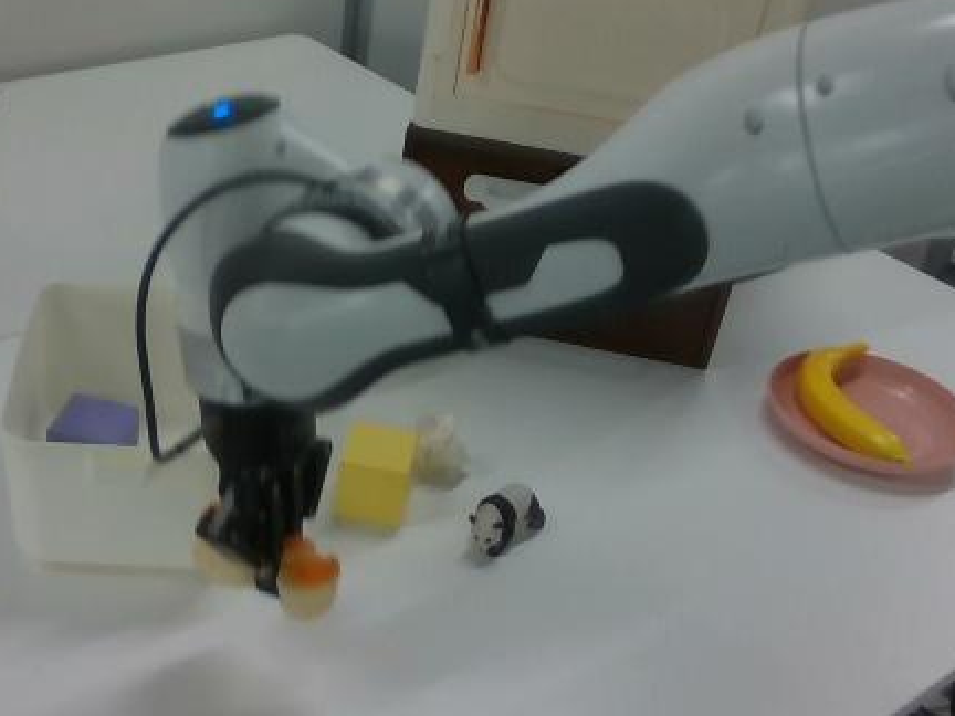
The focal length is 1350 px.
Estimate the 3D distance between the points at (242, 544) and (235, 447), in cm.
6.9
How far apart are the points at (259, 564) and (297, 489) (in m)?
0.056
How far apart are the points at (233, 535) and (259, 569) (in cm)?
4.9
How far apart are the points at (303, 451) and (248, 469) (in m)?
0.038
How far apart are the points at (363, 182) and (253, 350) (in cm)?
12.4
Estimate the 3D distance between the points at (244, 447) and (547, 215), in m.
0.306
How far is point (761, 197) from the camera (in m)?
0.600
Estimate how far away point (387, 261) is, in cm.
64.6
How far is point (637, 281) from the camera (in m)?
0.613
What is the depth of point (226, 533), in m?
0.865
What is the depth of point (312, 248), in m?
0.674
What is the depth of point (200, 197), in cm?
75.8
